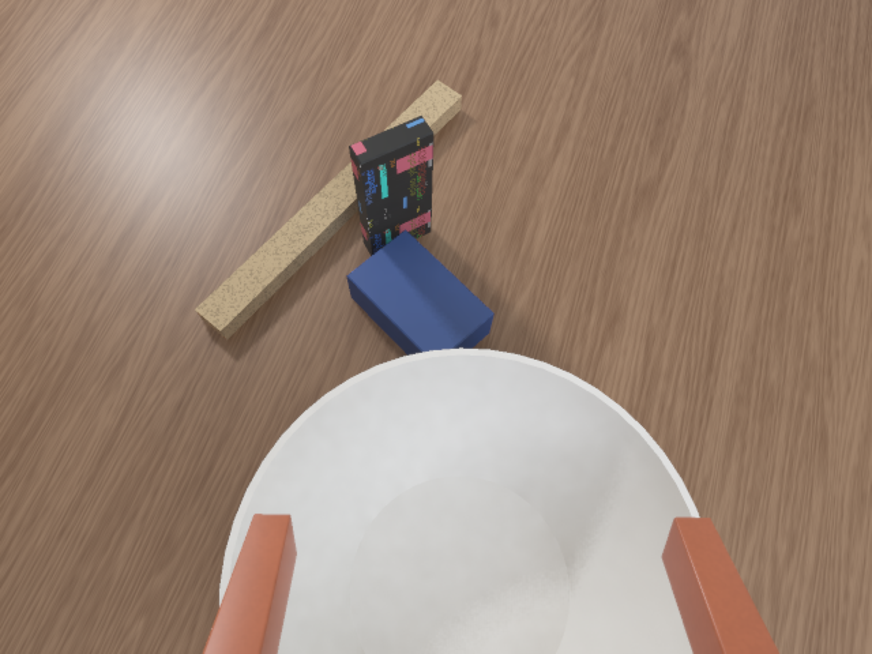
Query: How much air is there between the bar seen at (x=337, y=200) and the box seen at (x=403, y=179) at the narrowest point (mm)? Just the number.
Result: 17
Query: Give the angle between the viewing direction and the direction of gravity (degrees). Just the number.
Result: 23
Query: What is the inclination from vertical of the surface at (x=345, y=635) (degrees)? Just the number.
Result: 41
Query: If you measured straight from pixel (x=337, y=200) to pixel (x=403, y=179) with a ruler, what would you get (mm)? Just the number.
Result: 68
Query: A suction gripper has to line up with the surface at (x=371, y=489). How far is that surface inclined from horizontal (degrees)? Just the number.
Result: 51
